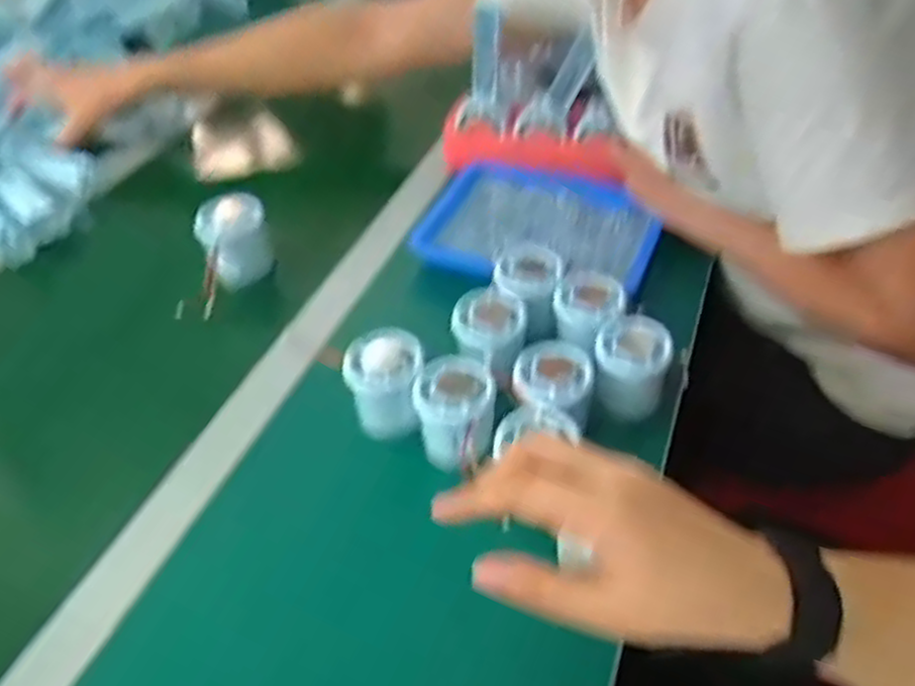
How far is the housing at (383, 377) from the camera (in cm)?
58.5
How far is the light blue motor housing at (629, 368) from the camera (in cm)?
60.0
